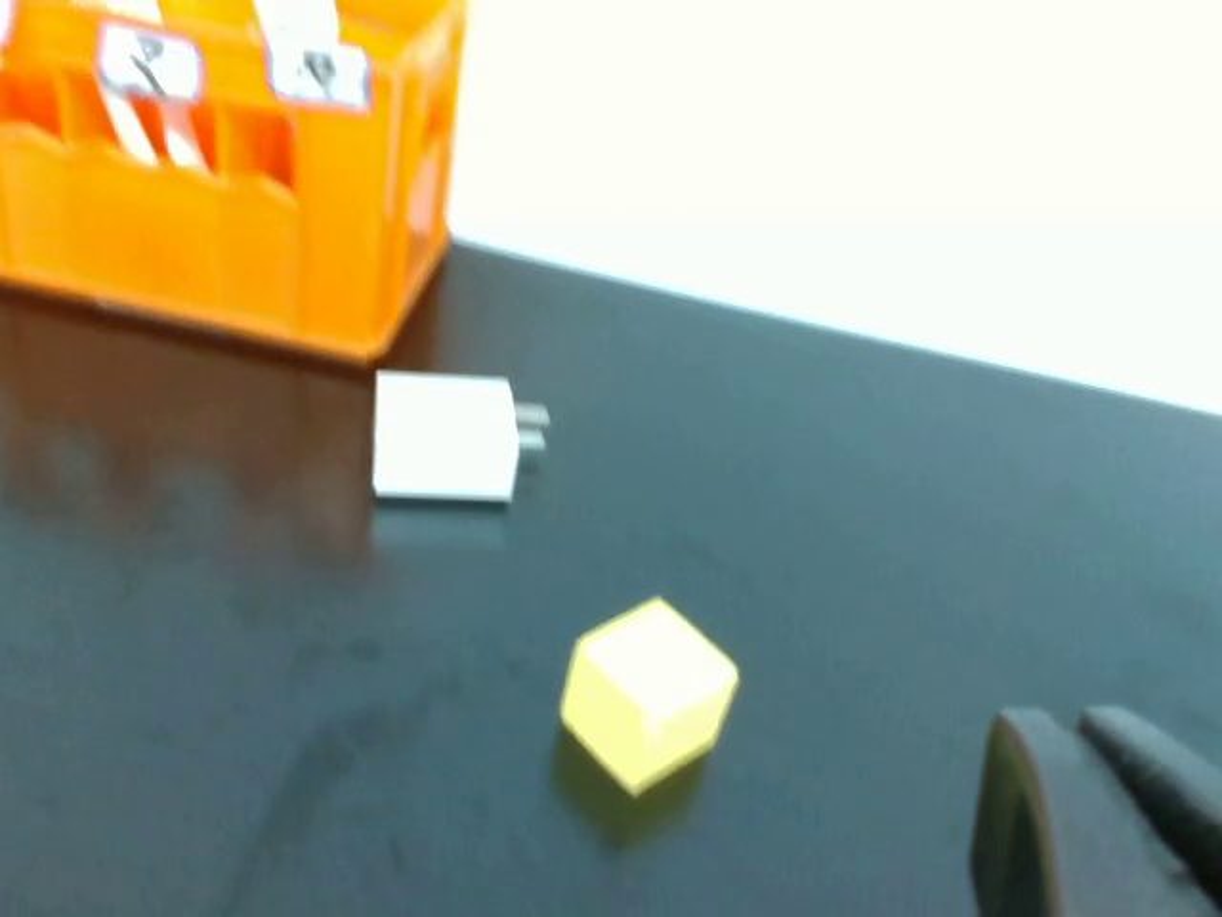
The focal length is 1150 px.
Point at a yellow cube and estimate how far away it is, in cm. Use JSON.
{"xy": [650, 690], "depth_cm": 34.2}
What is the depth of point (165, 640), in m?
0.366
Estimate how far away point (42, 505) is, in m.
0.403
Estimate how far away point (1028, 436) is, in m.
0.574
